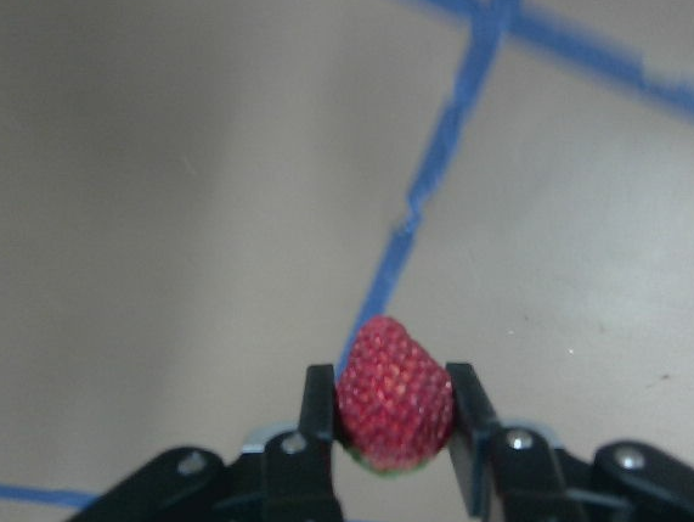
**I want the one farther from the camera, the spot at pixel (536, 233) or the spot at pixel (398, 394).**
The more distant is the spot at pixel (536, 233).

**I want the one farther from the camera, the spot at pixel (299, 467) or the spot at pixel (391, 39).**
The more distant is the spot at pixel (391, 39).

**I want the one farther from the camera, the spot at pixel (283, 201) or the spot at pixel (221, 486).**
The more distant is the spot at pixel (283, 201).

